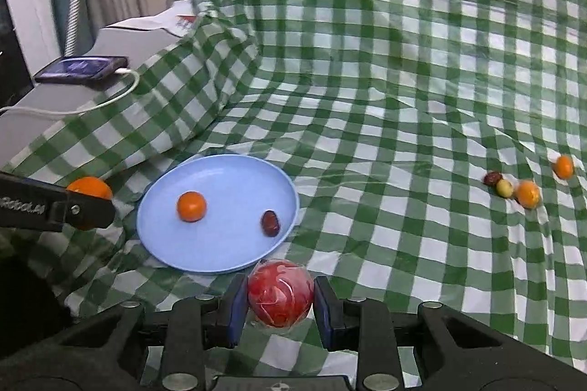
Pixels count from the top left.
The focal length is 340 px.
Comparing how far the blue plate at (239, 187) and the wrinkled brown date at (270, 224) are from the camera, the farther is the blue plate.
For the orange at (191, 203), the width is 37 millimeters.
